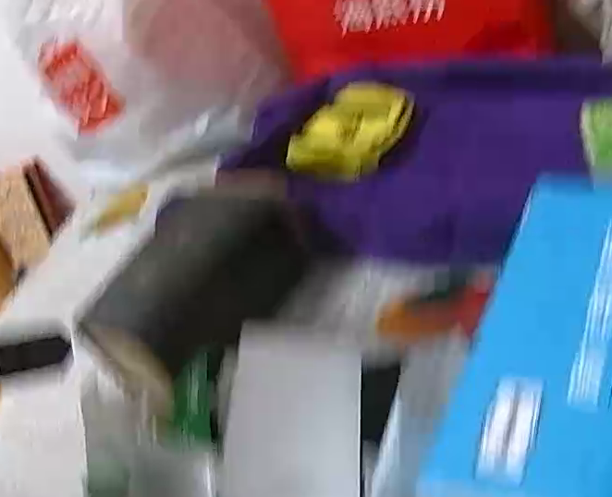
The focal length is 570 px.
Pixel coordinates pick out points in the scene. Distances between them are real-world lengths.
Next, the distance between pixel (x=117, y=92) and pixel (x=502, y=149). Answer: Around 13.4 in
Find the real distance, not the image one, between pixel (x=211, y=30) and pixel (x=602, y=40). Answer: Around 13.3 in
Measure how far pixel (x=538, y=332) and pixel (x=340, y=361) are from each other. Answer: Around 3.2 in
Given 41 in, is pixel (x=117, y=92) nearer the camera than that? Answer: Yes
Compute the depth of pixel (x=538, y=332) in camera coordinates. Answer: Around 6.8 in
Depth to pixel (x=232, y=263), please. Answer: Around 11.7 in
